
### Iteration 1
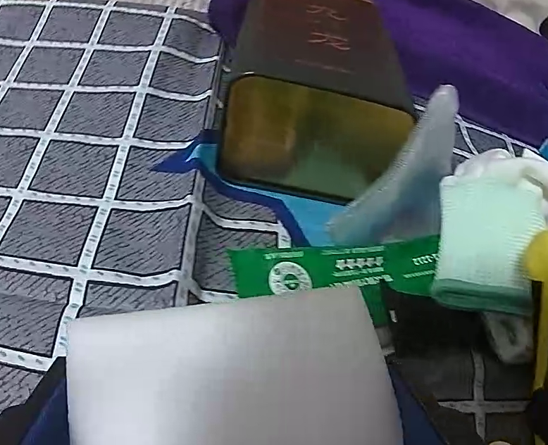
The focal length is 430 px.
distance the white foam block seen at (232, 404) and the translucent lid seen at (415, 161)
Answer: 11.5 centimetres
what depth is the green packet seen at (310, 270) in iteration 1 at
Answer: 16.6 centimetres

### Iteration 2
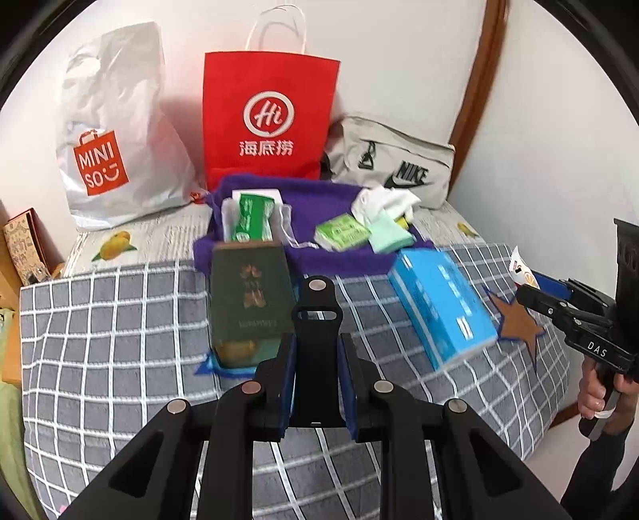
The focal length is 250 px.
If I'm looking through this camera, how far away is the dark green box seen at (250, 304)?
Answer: 20.6 centimetres
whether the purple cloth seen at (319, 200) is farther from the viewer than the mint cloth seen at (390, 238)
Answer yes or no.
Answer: yes
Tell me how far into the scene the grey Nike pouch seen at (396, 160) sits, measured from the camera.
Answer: 45.5 centimetres

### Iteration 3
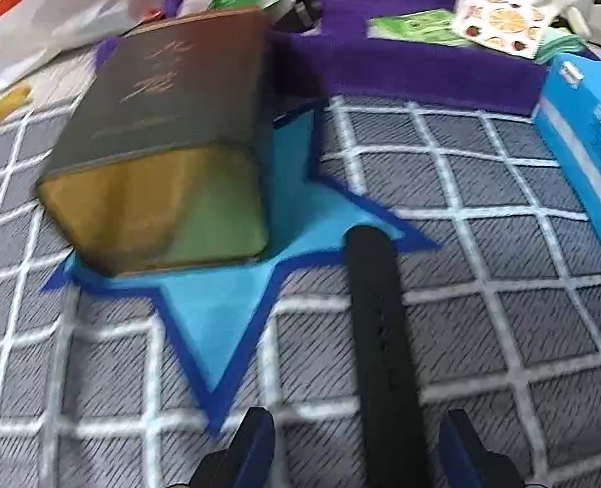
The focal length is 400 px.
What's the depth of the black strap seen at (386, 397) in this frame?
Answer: 11.7 centimetres
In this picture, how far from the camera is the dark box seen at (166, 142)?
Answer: 11.1 centimetres

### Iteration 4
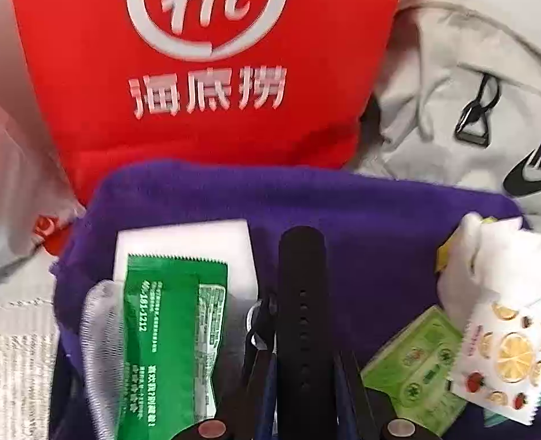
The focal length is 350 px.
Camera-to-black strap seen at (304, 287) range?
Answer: 14.4 centimetres
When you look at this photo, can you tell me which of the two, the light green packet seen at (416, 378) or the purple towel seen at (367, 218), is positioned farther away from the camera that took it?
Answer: the purple towel
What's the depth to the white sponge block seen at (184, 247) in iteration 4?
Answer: 19.4 centimetres
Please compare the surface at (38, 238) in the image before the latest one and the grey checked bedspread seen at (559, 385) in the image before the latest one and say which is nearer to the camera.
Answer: the grey checked bedspread seen at (559, 385) in the image before the latest one

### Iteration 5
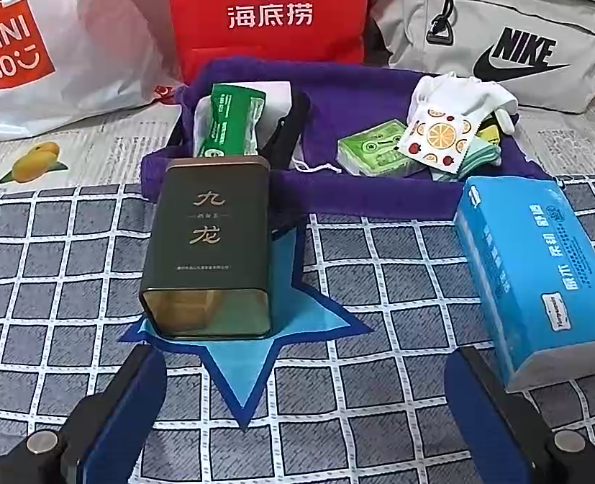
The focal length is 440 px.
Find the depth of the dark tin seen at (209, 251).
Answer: 26.5 centimetres
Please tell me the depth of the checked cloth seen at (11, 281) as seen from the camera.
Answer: 31.4 centimetres
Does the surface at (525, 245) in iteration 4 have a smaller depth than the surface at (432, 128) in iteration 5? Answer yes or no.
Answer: yes
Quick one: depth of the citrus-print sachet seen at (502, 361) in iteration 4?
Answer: 15.2 centimetres
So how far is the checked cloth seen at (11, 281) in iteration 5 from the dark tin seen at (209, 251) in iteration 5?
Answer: 19.4 centimetres
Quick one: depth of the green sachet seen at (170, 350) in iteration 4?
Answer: 15.0 centimetres
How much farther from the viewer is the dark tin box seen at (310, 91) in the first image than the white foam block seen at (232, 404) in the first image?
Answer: 6.7 centimetres
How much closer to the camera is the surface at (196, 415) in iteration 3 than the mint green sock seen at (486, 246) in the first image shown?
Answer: 4.2 centimetres
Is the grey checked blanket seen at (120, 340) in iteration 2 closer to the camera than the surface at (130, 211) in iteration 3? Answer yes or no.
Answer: no
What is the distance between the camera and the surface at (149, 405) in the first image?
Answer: 8.9 centimetres
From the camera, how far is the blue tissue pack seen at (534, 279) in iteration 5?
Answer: 25.7 centimetres
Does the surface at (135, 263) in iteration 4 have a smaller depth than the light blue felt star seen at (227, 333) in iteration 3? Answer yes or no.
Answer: no
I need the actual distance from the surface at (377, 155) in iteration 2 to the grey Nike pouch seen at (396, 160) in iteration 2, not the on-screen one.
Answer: 4.1 centimetres
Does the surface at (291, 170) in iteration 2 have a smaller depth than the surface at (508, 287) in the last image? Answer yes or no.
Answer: no
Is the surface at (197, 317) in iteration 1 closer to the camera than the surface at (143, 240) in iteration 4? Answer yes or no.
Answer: yes
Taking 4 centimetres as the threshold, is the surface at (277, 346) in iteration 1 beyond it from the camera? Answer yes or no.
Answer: yes
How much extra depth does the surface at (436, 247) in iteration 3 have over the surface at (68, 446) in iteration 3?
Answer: 4.6 centimetres
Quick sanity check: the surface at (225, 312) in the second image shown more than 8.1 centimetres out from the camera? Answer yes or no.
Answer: yes
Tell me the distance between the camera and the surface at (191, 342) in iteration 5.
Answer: 29.2 centimetres
